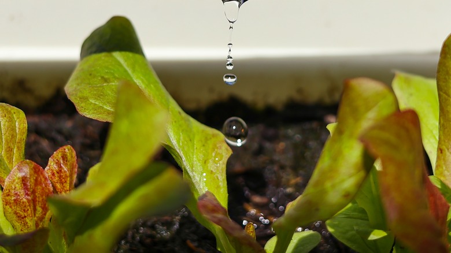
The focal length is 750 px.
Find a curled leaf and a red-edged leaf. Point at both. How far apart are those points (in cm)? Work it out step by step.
Curled leaf: at (62, 169), depth ≈ 15.1 cm
Red-edged leaf: at (26, 197), depth ≈ 14.2 cm
Difference across the image ≈ 0.7 cm
Depth difference = 15.1 - 14.2 = 0.9 cm
Total distance = √(difference across the image² + depth difference²) = √(0.7² + 0.9²) = 1.1 cm
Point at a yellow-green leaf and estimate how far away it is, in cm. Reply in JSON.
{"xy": [422, 107], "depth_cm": 17.1}
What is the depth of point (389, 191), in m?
0.114
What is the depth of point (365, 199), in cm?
14.5
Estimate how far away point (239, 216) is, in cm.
22.5
